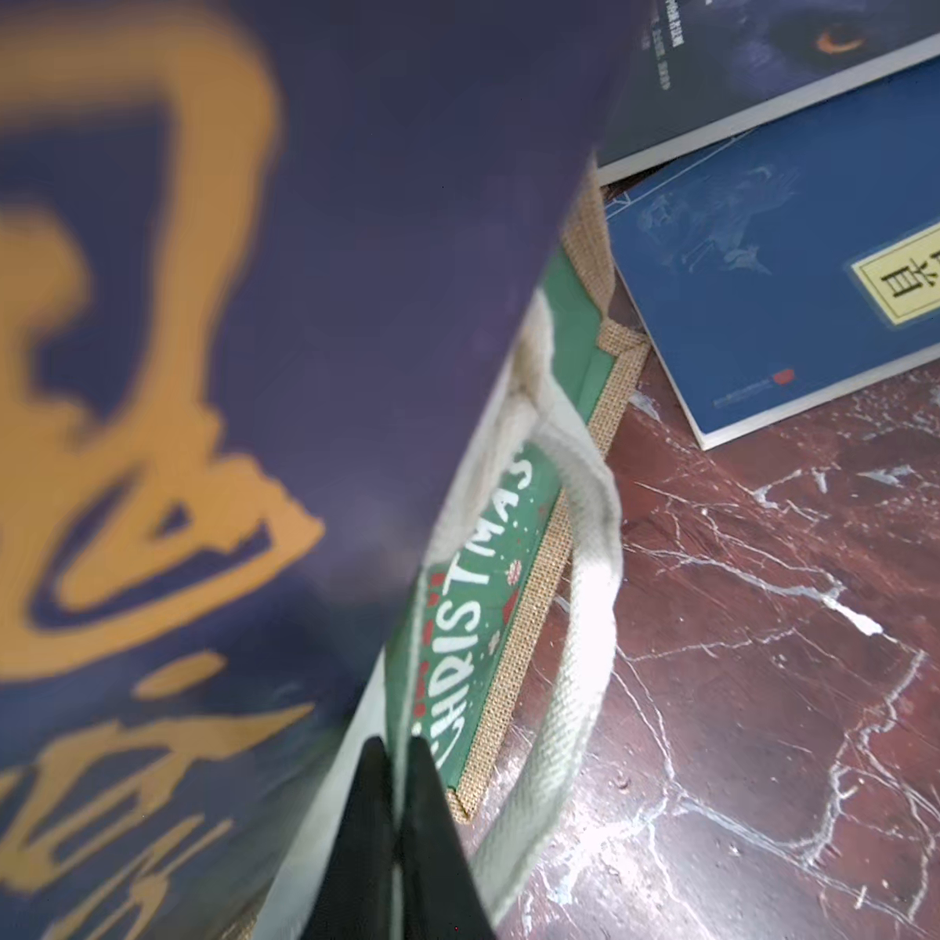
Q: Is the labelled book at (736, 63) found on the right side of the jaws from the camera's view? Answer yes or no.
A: Yes.
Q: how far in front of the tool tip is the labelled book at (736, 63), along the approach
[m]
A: About 0.235 m.
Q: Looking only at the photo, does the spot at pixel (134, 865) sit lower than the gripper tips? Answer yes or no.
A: Yes.
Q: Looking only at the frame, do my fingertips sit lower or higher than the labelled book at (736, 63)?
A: Lower.
